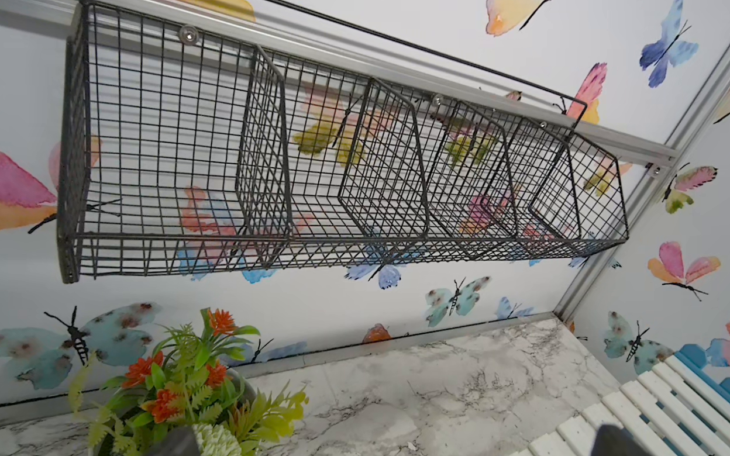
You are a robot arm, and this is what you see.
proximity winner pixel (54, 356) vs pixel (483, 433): Pixel (54, 356)
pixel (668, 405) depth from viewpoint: 305 mm
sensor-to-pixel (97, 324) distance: 443 mm
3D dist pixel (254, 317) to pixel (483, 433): 367 mm
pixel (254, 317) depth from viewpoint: 535 mm
